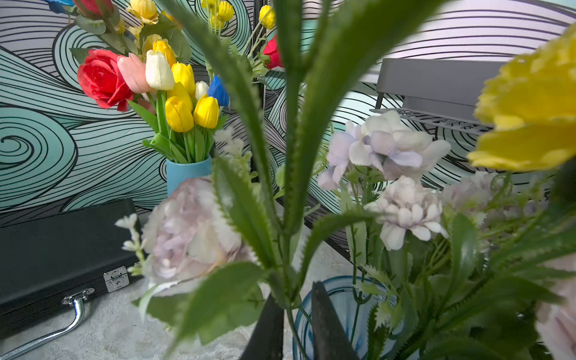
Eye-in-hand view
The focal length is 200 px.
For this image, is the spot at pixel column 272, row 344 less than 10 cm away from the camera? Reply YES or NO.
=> YES
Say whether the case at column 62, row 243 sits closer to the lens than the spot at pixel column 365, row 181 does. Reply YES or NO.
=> NO
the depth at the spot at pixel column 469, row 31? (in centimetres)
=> 30.0 cm
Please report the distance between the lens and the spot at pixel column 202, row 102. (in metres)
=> 0.293 m
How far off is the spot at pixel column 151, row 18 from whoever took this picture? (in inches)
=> 15.6 in
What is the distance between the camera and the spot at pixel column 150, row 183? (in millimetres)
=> 569 mm
